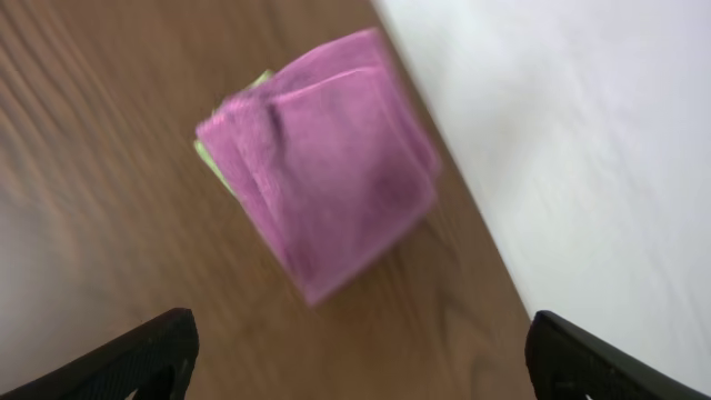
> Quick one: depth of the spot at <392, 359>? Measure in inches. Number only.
14.4
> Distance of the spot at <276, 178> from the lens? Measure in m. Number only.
0.324
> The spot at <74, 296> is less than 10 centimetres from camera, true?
nope
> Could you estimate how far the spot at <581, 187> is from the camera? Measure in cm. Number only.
39.0
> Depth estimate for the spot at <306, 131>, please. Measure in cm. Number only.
34.3
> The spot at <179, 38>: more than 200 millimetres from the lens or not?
yep
